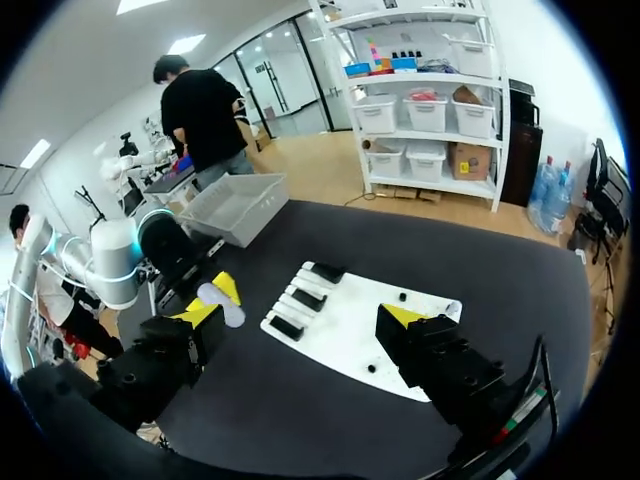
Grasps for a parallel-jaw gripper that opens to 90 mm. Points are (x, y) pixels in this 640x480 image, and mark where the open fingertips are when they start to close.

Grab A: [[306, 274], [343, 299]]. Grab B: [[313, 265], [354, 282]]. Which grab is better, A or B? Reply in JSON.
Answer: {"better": "B", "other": "slips"}

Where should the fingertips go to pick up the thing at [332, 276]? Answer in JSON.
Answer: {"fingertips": [[319, 287], [337, 265]]}

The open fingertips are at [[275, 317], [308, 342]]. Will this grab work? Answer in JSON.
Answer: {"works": true}

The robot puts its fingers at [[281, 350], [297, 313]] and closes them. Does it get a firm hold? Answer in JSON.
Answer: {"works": true}

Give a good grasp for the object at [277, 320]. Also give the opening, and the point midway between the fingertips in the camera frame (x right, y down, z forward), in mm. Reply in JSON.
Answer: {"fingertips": [[282, 342], [296, 320]], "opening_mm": 42, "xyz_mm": [-29, 154, 308]}

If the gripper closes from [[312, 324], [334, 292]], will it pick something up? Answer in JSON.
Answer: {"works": true}

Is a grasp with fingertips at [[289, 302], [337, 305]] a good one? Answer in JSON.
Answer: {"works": true}

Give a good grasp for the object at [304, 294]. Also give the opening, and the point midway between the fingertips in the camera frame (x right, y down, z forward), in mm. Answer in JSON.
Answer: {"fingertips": [[305, 314], [318, 293]], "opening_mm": 42, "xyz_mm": [8, 115, 332]}

